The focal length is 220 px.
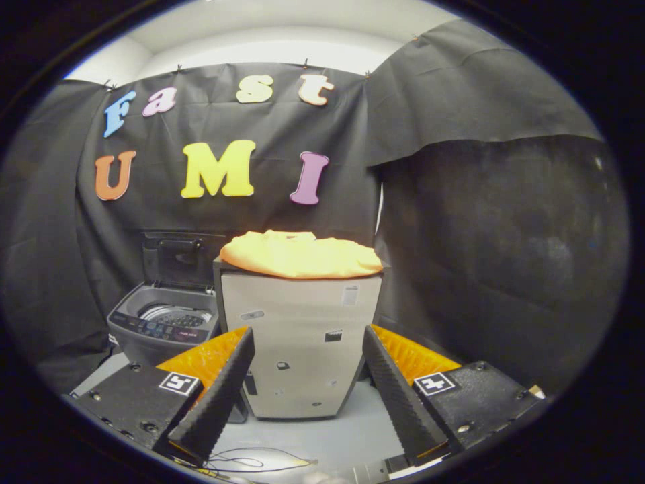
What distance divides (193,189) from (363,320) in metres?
0.940

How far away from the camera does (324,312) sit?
426mm

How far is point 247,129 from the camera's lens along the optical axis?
85.3 centimetres

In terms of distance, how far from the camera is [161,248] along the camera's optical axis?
0.611 m

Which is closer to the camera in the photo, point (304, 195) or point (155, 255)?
point (155, 255)

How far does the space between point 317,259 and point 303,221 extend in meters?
0.605

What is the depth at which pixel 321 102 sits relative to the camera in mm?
889

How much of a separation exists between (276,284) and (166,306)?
58.8cm

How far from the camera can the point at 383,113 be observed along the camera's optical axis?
762 mm

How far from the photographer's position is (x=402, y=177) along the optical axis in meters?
0.825

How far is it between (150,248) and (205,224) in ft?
1.134

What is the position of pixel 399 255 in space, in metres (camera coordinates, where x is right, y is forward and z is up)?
(0.335, 0.899, -0.068)

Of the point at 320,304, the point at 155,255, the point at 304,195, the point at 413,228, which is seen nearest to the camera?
the point at 320,304

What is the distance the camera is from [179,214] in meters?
0.872

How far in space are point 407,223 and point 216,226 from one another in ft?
2.790

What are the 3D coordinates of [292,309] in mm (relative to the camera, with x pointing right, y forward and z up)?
(-59, 409, -154)

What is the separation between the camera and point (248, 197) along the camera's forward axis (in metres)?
0.939

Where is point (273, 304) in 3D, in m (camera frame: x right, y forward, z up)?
(-0.094, 0.398, -0.140)

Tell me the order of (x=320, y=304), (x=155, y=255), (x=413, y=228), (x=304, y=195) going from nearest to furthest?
1. (x=320, y=304)
2. (x=155, y=255)
3. (x=413, y=228)
4. (x=304, y=195)

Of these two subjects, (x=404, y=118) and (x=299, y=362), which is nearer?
(x=299, y=362)

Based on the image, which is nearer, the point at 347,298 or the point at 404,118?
the point at 347,298

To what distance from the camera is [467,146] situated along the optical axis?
1.554ft

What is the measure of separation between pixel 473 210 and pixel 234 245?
0.638 meters
